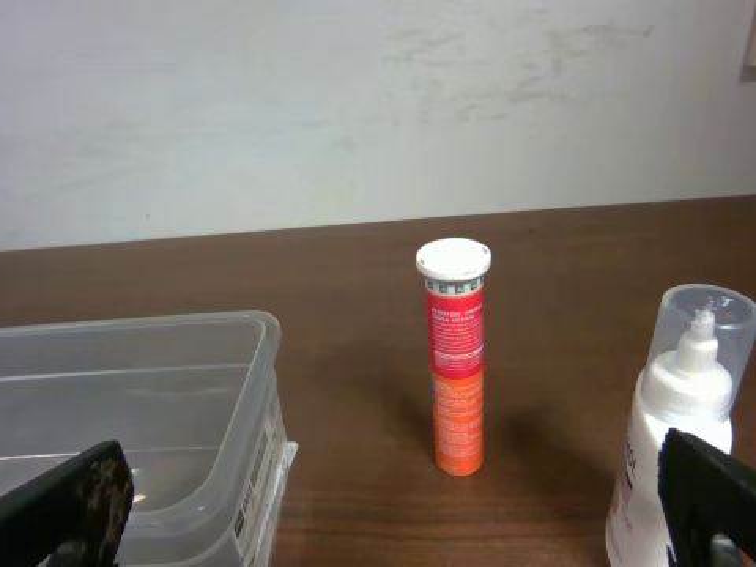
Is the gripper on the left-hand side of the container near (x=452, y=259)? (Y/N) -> Y
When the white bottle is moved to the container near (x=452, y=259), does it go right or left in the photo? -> left
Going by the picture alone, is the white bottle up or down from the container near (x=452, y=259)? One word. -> down
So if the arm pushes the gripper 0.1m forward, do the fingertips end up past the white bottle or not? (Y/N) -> Y
